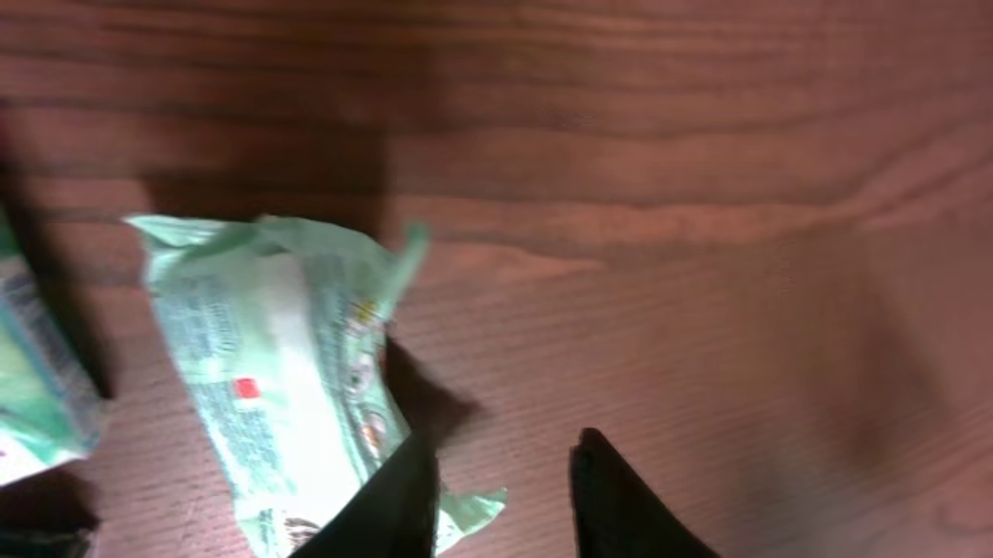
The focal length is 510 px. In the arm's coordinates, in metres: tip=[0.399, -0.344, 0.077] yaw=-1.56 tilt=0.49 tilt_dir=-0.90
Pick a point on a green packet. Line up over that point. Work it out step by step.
Green packet: at (276, 287)
Going straight down, the gripper lands at: (405, 345)
Error right in the image ≈ -0.037 m
Error up in the image ≈ 0.027 m
Image right, in the arm's axes = (cos(yaw), sin(yaw)) = (cos(-1.56), sin(-1.56)) = (0.011, -1.000)
Image up, in the arm's axes = (-sin(yaw), cos(yaw)) = (1.000, 0.011)
Move = error right · image right + error up · image up = -0.037 · (0.011, -1.000) + 0.027 · (1.000, 0.011) = (0.027, 0.037) m
Target = tip + move = (0.399, -0.344) + (0.027, 0.037) = (0.426, -0.307) m
Distance to move = √(0.027² + 0.037²) = 0.046 m
Already lined up (within 0.02 m)? 0.046 ≥ 0.02, so no
